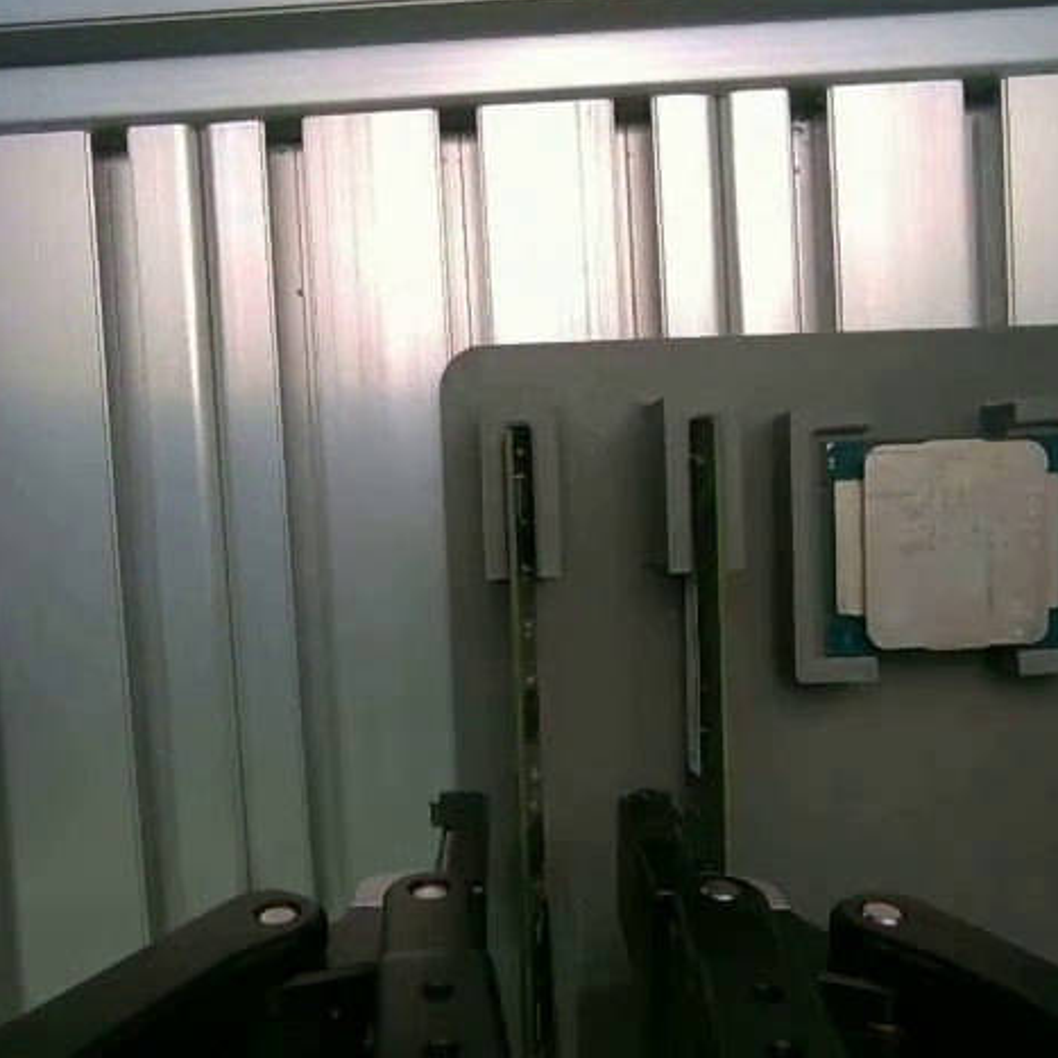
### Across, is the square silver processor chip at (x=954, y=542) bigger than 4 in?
No.

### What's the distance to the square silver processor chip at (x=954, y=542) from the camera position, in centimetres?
18.4

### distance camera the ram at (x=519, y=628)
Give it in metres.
0.181

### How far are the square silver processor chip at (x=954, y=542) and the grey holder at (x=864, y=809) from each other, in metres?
0.063

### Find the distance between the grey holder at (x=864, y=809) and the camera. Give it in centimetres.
19.9

